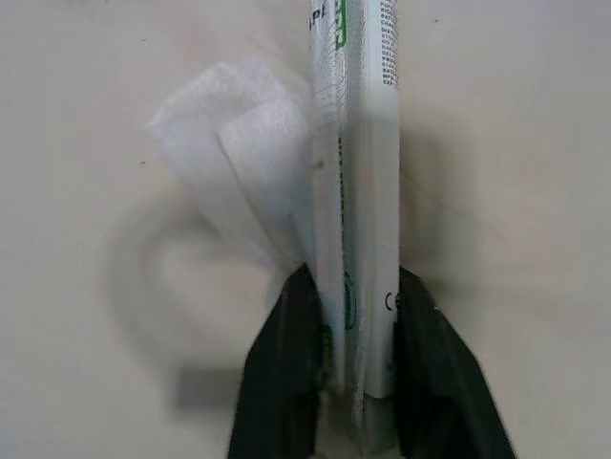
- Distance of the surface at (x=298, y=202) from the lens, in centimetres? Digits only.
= 10.0
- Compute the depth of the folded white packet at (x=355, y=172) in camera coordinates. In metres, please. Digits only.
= 0.080
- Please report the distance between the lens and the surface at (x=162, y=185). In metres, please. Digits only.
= 0.103
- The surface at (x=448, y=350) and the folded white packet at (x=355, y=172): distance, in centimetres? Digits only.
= 3.8
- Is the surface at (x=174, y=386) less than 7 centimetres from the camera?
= no
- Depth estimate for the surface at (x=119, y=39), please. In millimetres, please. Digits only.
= 111
